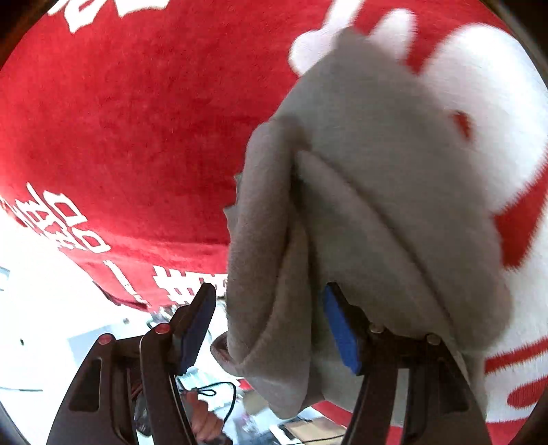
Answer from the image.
Input: Need the closer of the surface at <394, 159> and the surface at <186, 158> to the camera.
Output: surface at <394, 159>
Input: In the actual world, the surface at <423, 155> is how far from the surface at <151, 199>, in mm? Just the number.
Output: 381
Input: How far back from the lens is the surface at <222, 167>, in mm? Just the number.
Output: 315
Input: For this photo, is the surface at <151, 199> or the surface at <423, 155> closer to the camera?
Output: surface at <423, 155>
Input: The surface at <211, 244> closer than the surface at <163, 167>?
Output: no
Input: If you measured straight from the surface at <211, 244> to the surface at <163, 167> with a ruler, what would you get, in mm? Just the number.
Output: 249
Input: Using depth, how far is the surface at <186, 158> from the surface at <222, 167>, in mm? Just the number.
Output: 60
